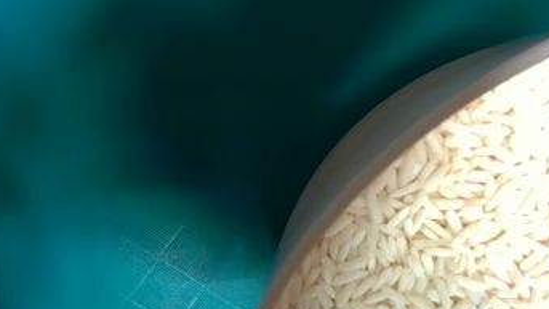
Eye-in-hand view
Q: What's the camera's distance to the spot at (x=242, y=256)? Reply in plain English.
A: Around 11.2 centimetres.
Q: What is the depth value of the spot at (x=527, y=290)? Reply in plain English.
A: About 10.6 centimetres from the camera.
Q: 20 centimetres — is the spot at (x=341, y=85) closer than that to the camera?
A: Yes.
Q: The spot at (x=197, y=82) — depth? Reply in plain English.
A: Roughly 10.0 centimetres.
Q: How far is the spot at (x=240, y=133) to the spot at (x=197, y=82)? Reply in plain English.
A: They're about 1.3 centimetres apart.
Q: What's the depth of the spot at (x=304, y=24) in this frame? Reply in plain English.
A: 9.8 centimetres or so.
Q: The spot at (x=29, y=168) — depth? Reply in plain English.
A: 10.3 centimetres or so.
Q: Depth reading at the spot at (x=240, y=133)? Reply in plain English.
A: Approximately 10.4 centimetres.
